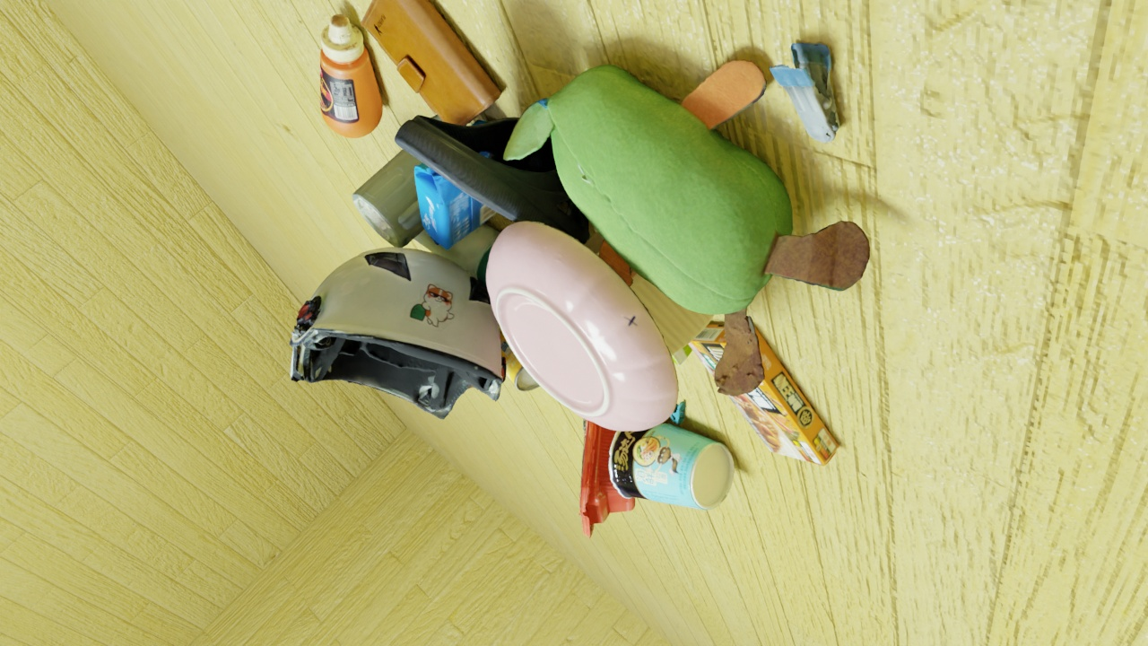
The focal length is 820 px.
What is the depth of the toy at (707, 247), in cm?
54.4
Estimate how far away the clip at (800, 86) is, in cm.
44.1
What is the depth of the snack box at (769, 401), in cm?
74.4
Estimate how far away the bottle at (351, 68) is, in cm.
85.6
